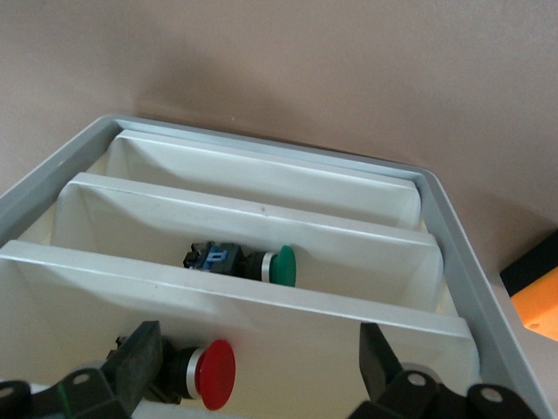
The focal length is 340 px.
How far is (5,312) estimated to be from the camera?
17.8 cm

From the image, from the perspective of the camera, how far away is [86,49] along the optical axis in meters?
0.263

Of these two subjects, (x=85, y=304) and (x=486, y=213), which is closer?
(x=85, y=304)

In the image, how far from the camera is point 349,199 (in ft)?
0.944

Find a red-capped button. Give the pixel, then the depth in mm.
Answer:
(209, 374), 194 mm

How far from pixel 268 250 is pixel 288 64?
138 millimetres

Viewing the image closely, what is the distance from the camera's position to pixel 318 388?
221 millimetres

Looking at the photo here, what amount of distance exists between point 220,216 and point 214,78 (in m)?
0.114

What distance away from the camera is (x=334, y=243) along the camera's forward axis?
233 millimetres

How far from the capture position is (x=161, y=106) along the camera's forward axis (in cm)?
28.5

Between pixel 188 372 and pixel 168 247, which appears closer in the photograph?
pixel 188 372

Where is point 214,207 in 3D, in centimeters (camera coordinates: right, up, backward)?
(-4.5, 0.4, -22.7)

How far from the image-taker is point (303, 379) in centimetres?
21.7

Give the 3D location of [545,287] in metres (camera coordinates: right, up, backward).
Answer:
(0.232, -0.066, -0.295)

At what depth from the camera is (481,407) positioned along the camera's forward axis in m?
0.092

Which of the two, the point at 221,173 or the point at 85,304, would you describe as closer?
the point at 85,304

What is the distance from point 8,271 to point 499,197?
0.357 meters

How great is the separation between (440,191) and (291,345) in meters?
0.168
